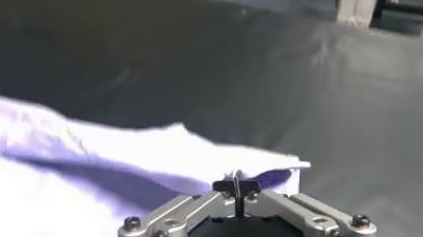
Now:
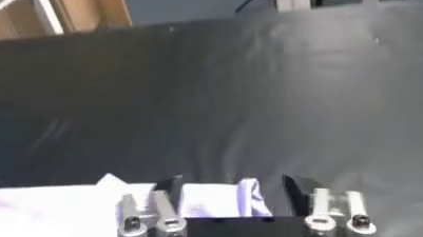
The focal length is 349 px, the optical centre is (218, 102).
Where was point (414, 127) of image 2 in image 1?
out of view
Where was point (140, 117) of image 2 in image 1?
[202, 89]
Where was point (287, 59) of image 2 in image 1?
[347, 75]
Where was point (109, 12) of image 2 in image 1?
out of view
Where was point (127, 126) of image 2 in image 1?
[188, 95]
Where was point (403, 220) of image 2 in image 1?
out of view
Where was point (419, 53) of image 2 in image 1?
out of view
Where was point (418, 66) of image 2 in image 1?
out of view
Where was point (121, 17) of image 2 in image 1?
out of view
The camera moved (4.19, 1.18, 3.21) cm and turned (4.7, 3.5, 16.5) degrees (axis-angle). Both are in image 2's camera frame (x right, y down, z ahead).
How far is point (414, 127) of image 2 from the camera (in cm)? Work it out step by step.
In image 1: out of view, so can't triangulate
Depth ~ 29.6 cm
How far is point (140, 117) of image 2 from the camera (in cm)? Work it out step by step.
In image 1: (202, 89)
Lens distortion: small
Corrected for the turn = (202, 89) rotated by (-4.7, -3.5, -16.5) degrees = (182, 125)
Parallax in x = 182 - 140 = 42 px
Pixels from centre = 182 - 218 = -36 px
Depth = (focal length * move right - pixels from centre * move ahead) / parallax = (349 * 4.19 - (-36) * 3.21) / 42 = (1462.31 - (-115.56)) / 42 = 1577.87 / 42 = 37.6 cm
